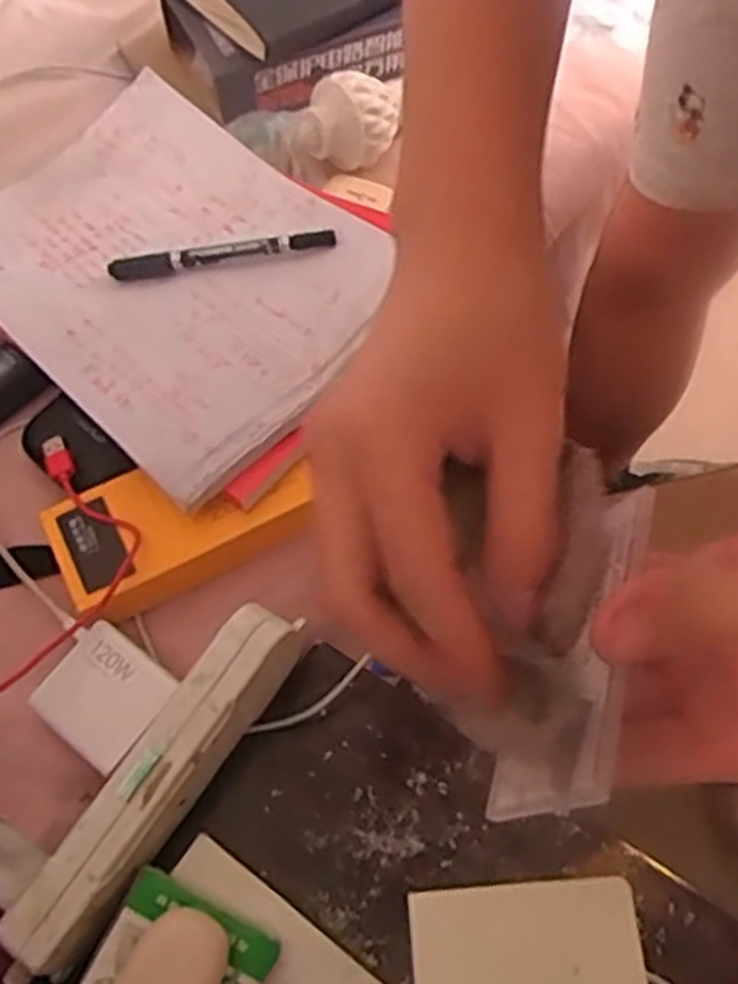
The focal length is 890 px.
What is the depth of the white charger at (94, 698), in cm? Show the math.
Edge pixels: (140, 648), (66, 742)
True span ≈ 6.2 cm
Span in the image = √((140 - 66)² + (742 - 648)²) = 120 px
Depth = focal length · true span / span in the image = 890 · 6.2 / 120 = 46.0 cm
